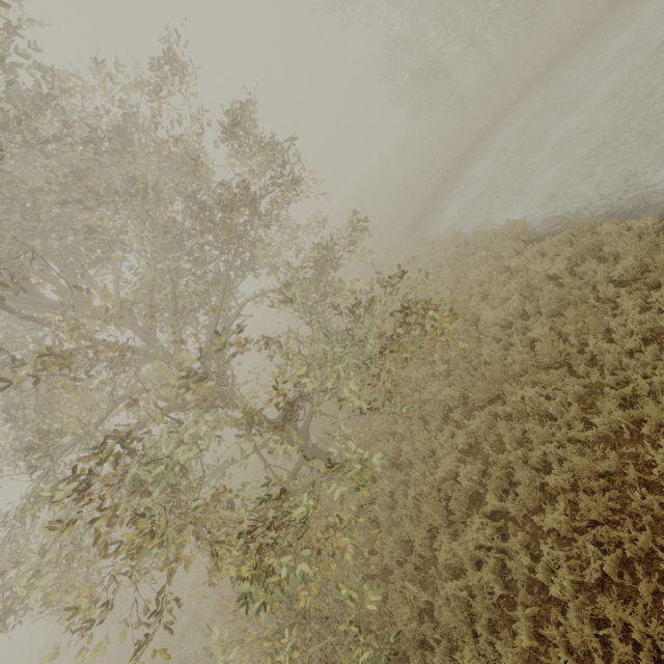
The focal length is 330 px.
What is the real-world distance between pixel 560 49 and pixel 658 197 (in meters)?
17.3

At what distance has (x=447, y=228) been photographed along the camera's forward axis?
16281 mm

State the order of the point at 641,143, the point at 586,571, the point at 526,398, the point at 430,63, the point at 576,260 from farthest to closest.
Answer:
the point at 430,63 > the point at 641,143 > the point at 576,260 > the point at 526,398 > the point at 586,571

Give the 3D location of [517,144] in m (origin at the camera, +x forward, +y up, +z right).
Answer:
(16.20, 9.14, 9.04)

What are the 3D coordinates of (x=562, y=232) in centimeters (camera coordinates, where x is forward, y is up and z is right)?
(961, 287, 668)

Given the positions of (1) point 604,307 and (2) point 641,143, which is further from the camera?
(2) point 641,143

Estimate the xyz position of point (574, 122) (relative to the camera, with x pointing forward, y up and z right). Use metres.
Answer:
(13.58, 8.55, 9.91)

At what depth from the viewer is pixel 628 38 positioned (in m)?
14.3

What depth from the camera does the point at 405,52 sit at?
24.9 m

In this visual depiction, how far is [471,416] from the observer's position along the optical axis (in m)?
8.30

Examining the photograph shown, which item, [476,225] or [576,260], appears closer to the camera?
[576,260]

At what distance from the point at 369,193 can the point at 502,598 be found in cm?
3251

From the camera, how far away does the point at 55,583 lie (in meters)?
6.55

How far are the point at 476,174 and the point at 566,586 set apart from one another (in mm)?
18014

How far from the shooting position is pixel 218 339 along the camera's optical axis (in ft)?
17.4

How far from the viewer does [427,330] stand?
7148 millimetres

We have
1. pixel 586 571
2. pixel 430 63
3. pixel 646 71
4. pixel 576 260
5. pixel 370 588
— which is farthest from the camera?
pixel 430 63

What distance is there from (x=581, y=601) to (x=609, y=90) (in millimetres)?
17329

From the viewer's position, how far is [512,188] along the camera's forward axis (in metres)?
14.1

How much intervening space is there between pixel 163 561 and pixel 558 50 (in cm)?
2843

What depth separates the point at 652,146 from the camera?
9.66 metres

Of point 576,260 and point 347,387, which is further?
point 576,260
